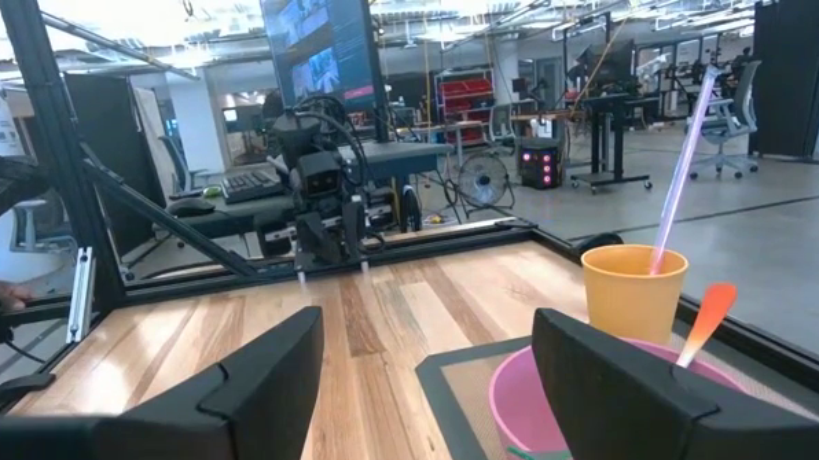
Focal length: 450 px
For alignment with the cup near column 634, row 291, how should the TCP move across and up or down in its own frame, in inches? 7.5 to the right, then 4.1 down
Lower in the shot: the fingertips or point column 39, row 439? point column 39, row 439
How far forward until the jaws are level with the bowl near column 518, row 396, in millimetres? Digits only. 163
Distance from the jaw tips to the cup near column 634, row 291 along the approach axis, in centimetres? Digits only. 23.2
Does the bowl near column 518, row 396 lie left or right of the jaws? right
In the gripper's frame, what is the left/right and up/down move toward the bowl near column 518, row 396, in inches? 3.2 to the right, then 6.0 down
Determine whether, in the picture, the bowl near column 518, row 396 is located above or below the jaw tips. below
